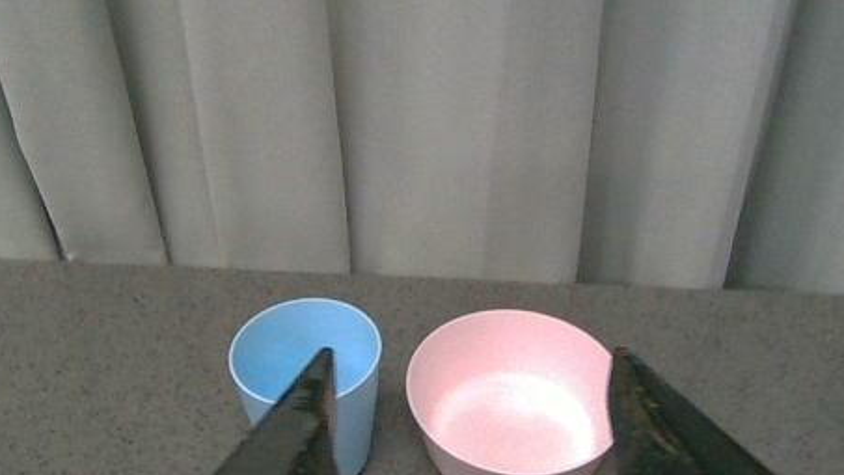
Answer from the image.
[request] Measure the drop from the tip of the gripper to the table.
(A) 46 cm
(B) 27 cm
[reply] (B) 27 cm
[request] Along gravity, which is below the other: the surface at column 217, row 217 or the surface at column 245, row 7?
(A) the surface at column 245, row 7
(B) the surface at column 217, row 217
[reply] (B) the surface at column 217, row 217
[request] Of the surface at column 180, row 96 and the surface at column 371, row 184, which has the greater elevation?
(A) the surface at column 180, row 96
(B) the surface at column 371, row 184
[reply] (A) the surface at column 180, row 96
